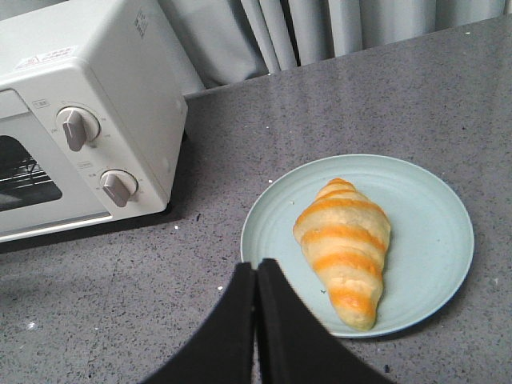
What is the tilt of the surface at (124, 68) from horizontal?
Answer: 89°
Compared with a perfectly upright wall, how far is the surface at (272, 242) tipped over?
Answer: 83°
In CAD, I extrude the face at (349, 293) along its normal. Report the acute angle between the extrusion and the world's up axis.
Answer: 15°
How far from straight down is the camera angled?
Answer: 48°
